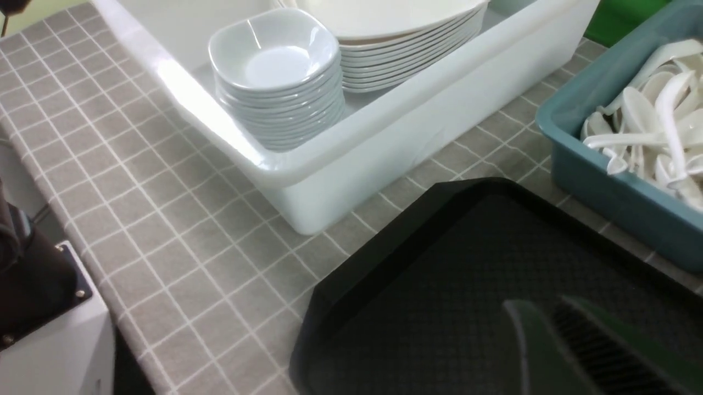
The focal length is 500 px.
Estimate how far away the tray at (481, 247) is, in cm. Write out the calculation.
Real size ≈ 32.7 cm
Edges: (314, 290), (675, 281)
Size in pixels = √((675 − 314)² + (290 − 281)²) = 361 px
Depth = focal length × real size ÷ size in pixels = 500 × 32.7 ÷ 361 = 45.3 cm
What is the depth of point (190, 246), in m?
0.52
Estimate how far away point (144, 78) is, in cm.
68.6
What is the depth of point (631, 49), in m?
0.56
